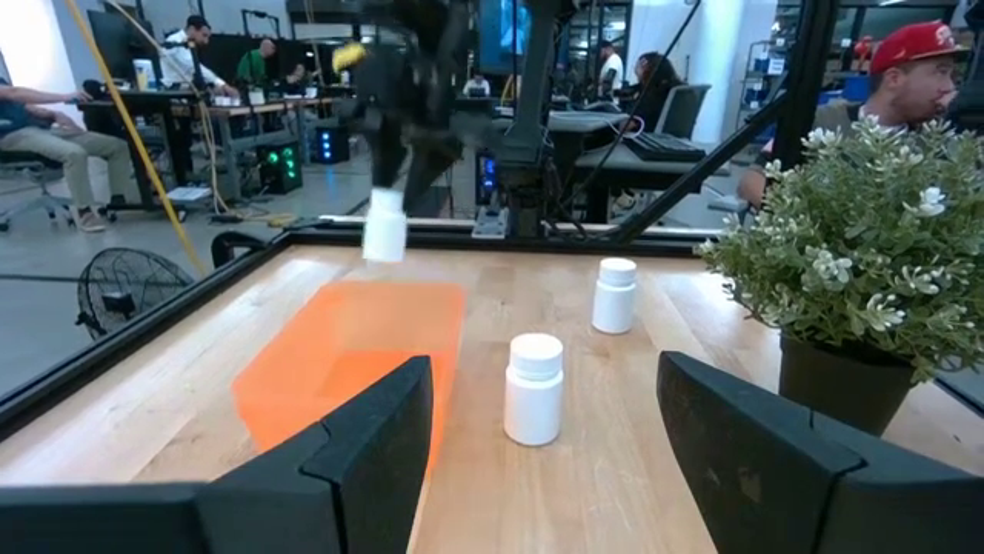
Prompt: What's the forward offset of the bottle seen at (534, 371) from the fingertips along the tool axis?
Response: The fingertips would come level with the bottle seen at (534, 371) after a forward move of 19.2 centimeters.

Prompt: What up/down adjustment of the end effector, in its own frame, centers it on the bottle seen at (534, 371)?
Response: In the tool frame, the vertical correction needed to align with the bottle seen at (534, 371) is 11.2 centimeters down.

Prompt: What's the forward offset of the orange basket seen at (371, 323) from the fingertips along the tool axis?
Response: The fingertips would come level with the orange basket seen at (371, 323) after a forward move of 32.1 centimeters.

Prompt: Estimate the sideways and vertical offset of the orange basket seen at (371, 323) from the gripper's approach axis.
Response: The sideways and vertical offset from the gripper's axis to the orange basket seen at (371, 323) is 12.6 centimeters left and 13.7 centimeters down.

